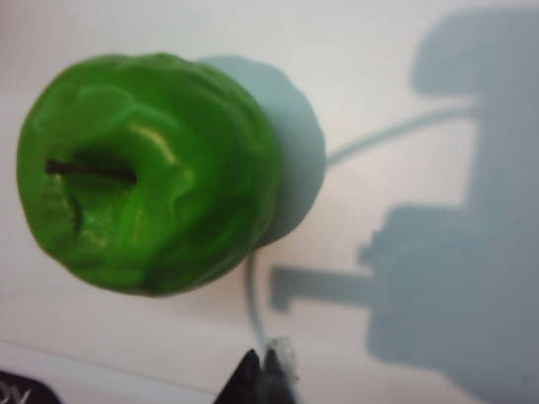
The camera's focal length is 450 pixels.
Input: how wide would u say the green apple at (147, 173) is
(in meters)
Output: approx. 0.078 m
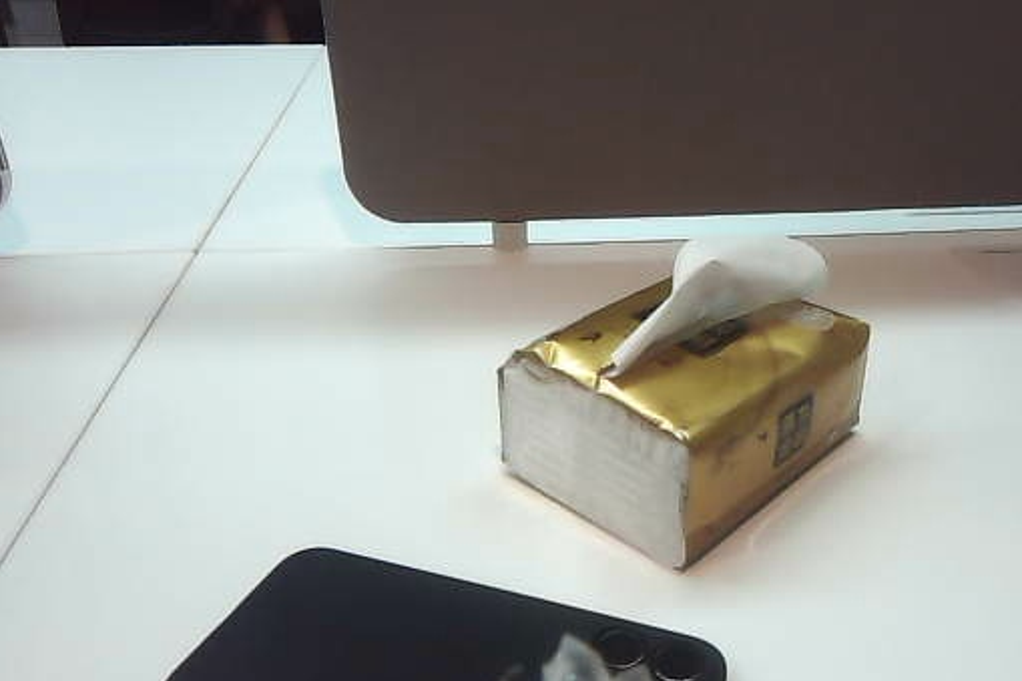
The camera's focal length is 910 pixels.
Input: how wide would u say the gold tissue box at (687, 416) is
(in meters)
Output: approx. 0.138 m
